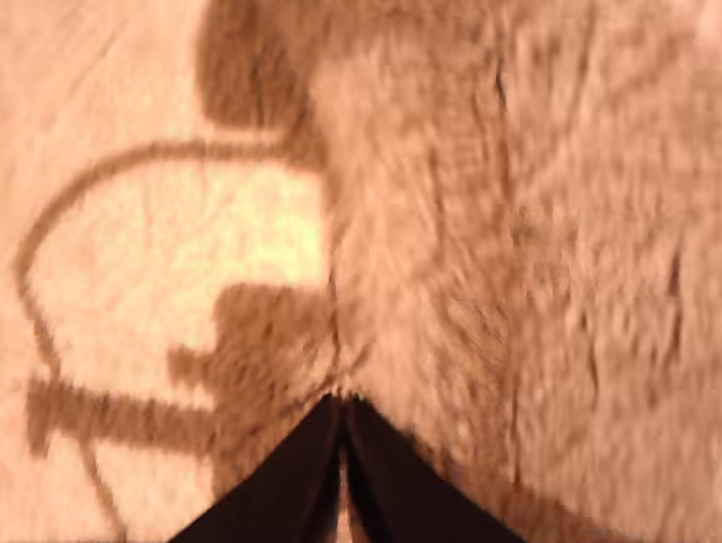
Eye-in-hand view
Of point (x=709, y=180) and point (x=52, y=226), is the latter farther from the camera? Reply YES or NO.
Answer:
YES
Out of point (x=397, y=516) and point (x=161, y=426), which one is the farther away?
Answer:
point (x=161, y=426)
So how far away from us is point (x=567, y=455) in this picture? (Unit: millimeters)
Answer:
117 mm
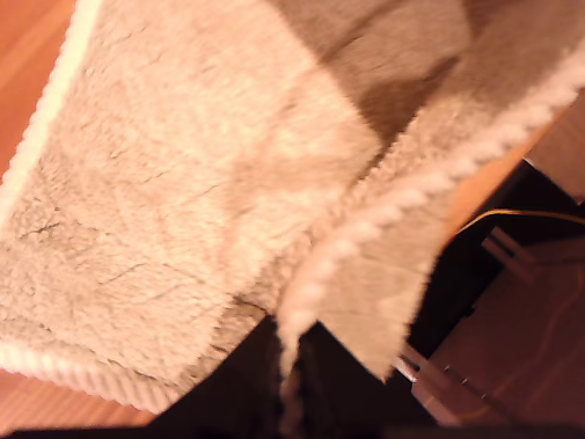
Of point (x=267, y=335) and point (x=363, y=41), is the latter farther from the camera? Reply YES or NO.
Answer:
YES
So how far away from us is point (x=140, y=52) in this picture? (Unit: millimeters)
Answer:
212 mm
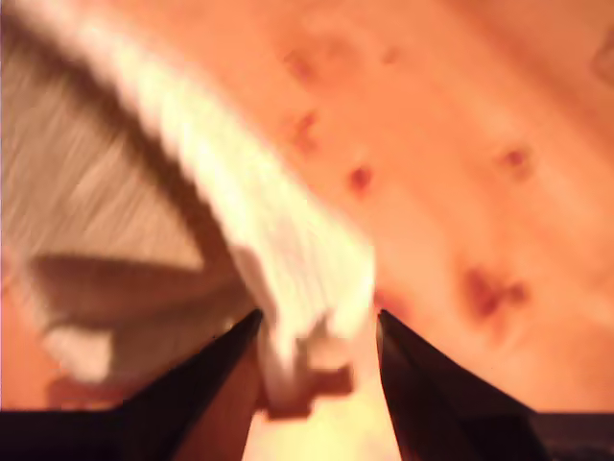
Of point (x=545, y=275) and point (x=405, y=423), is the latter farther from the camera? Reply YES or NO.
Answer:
NO
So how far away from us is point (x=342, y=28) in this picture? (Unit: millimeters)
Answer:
419 mm
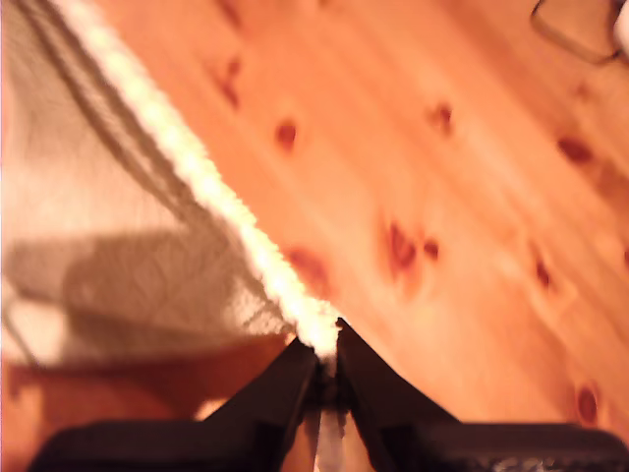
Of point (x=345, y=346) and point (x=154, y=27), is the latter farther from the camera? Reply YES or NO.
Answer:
YES
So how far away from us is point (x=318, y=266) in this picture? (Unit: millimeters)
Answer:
343 mm
